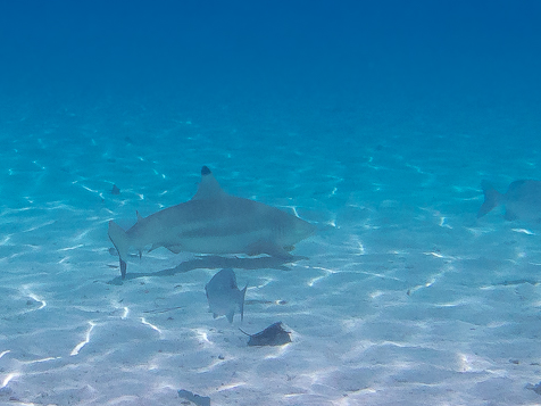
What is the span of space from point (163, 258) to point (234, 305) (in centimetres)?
266

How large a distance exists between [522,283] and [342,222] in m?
3.62

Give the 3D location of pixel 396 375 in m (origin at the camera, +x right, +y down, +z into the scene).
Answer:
(1.06, 1.46, 4.44)

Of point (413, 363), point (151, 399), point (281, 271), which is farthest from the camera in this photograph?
point (281, 271)

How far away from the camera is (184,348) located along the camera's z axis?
4875 millimetres

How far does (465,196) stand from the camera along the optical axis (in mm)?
12036

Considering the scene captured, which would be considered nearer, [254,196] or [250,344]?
[250,344]

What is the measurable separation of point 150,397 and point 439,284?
4.15m

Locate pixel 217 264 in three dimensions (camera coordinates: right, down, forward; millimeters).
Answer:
(-743, 864, 7344)

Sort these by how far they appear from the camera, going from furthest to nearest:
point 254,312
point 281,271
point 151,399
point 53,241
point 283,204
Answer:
point 283,204 > point 53,241 > point 281,271 > point 254,312 > point 151,399

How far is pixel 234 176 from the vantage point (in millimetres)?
14153

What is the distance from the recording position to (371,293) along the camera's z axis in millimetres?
6378

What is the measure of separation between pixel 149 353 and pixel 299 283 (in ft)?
8.04

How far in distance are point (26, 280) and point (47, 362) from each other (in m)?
2.49

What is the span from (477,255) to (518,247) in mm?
917

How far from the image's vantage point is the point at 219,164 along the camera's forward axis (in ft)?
51.6

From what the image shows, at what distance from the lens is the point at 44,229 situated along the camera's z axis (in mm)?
9168

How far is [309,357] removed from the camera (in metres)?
4.75

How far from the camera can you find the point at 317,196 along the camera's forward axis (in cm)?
1194

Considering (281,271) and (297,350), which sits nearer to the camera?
(297,350)

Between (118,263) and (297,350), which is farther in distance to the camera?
(118,263)

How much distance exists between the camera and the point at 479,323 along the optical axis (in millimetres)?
5616

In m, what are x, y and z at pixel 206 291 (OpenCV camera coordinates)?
(-0.71, 0.98, 5.73)
